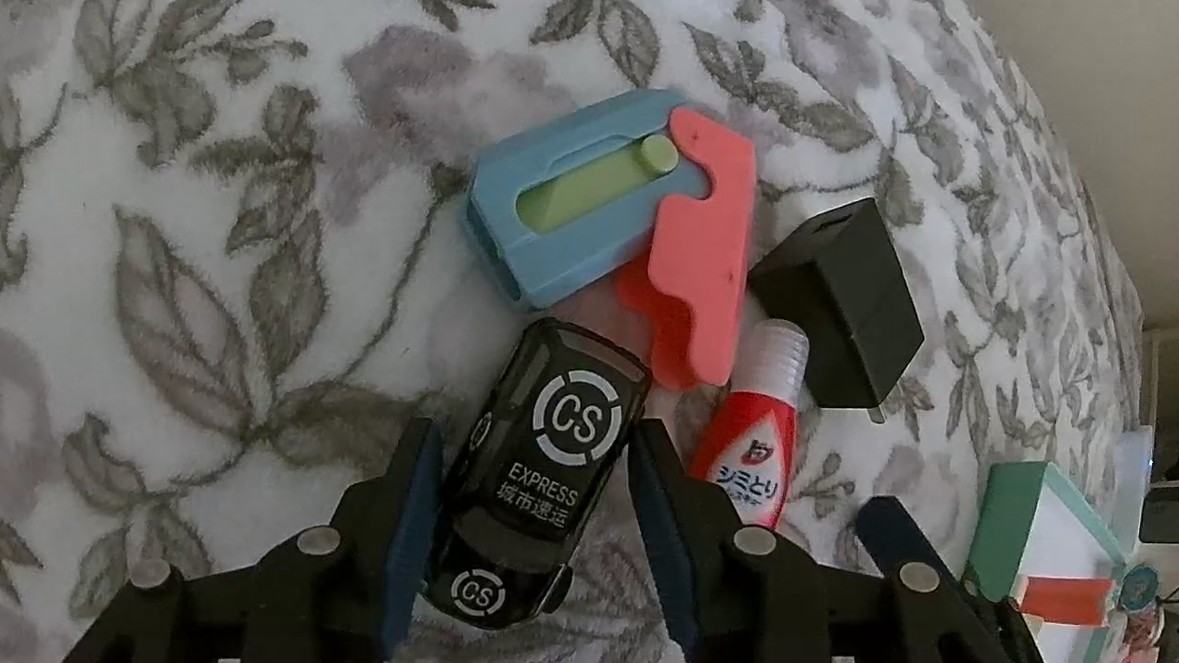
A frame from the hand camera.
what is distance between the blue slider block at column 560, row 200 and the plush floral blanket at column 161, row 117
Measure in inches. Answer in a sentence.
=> Measured in 3D, the distance from the blue slider block to the plush floral blanket is 4.0 inches.
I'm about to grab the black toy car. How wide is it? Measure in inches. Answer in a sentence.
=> The width of the black toy car is 1.2 inches.
